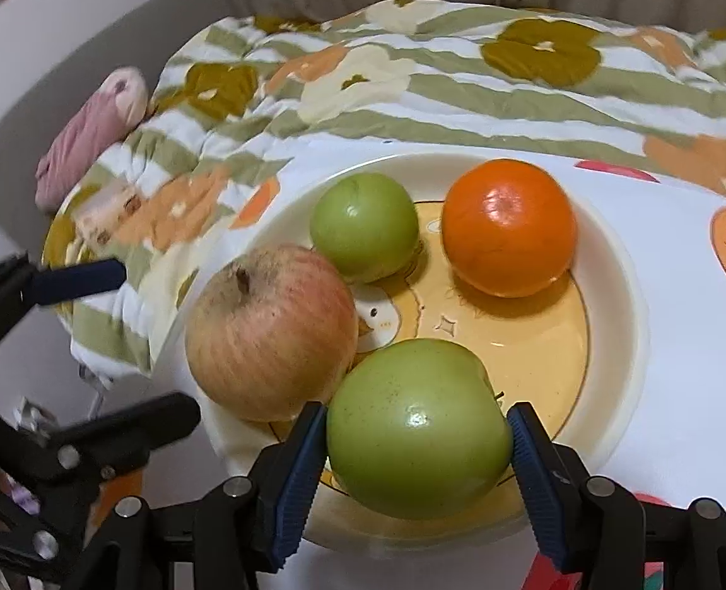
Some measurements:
Give the depth of the point at [271, 484] relative to the camera. Answer in millimeters. Answer in JSON. -> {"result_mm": 81}
Give the depth of the point at [217, 17] relative to the camera. Answer in millimeters. Answer in JSON. -> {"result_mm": 1059}
Give the depth of the point at [658, 407] relative to the camera. Answer in millimeters. Answer in JSON. -> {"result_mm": 125}
Give the depth of the point at [221, 255] relative to the camera. Answer in millimeters. Answer in JSON. -> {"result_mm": 254}
Give the depth of the point at [262, 4] relative to the camera. Answer in millimeters. Answer in JSON. -> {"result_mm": 1104}
Give the depth of the point at [171, 119] relative to the camera. Answer in millimeters. Answer in JSON. -> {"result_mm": 755}
what is distance of the point at [591, 341] to the camera
Answer in millimeters. Answer in JSON. -> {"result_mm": 142}
What's the spatial distance between the point at [658, 407] and the point at [217, 17] in millimeters? Answer in JSON. -> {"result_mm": 1558}
